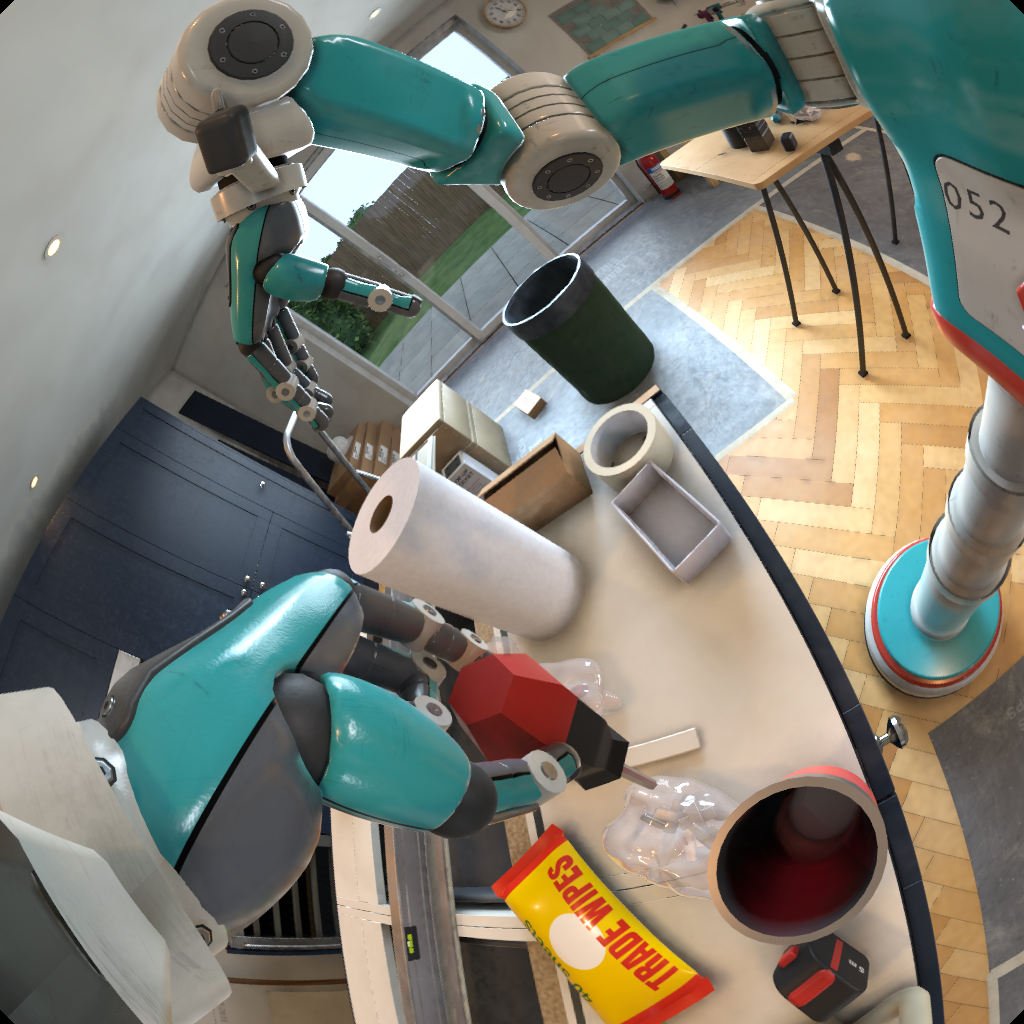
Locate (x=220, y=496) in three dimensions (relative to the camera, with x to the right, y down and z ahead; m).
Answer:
(-1.739, -0.092, 2.162)

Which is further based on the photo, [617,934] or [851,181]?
[851,181]

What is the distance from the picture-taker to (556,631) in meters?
0.514

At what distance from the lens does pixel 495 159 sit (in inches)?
7.53

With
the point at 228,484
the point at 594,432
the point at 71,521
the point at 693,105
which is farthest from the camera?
the point at 228,484

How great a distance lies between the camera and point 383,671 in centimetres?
9.4

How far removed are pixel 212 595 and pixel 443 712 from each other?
2334 millimetres

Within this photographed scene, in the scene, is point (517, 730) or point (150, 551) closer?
point (517, 730)

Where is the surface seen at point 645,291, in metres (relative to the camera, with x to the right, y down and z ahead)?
(0.767, -1.267, 2.171)

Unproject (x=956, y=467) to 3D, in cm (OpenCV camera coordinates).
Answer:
(128.9, -12.9, 76.4)

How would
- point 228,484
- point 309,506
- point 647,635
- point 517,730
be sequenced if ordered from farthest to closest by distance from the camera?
point 309,506 > point 228,484 > point 647,635 > point 517,730

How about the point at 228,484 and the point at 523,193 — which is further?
the point at 228,484

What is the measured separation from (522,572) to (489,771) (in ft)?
1.266

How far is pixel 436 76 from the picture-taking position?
133 mm

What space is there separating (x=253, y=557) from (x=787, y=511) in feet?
8.358

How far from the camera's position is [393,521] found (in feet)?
1.259

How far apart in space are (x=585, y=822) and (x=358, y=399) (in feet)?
12.436

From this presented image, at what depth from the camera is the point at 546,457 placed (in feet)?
1.869

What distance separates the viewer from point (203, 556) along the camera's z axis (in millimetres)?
1878

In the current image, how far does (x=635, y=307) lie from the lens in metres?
2.173

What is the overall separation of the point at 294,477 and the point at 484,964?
12.061 ft

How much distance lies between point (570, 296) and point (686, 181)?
2.178 meters

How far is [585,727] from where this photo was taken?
4.17 inches
